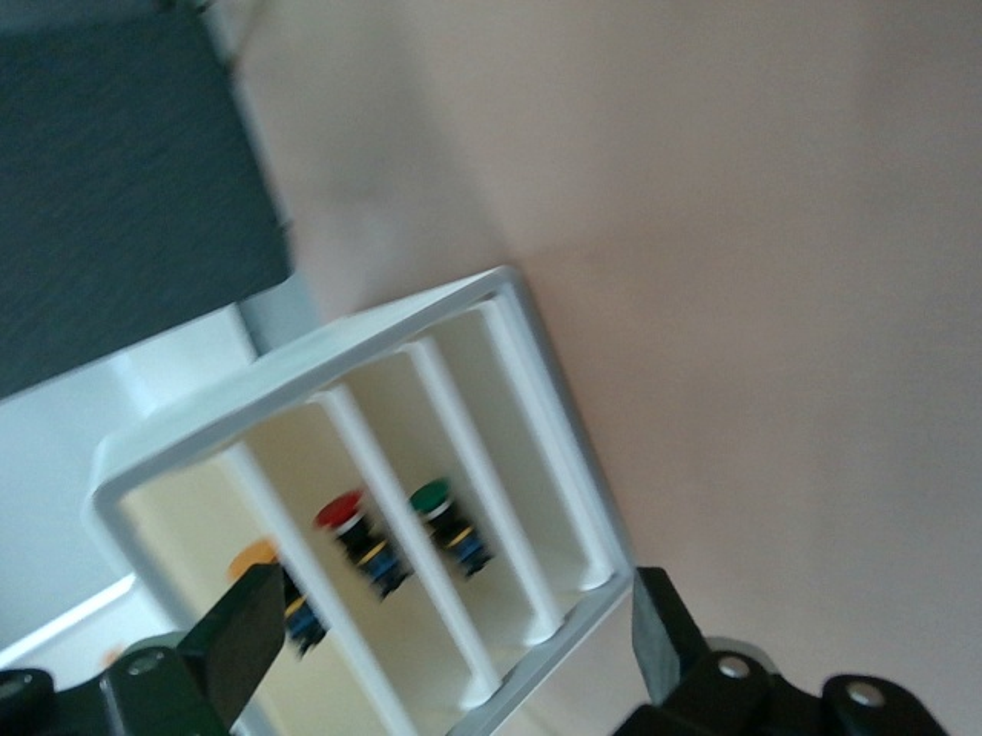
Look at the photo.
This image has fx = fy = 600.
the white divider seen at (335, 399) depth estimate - 36 centimeters
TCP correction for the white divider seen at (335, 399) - Left: 9 centimeters, then up: 3 centimeters
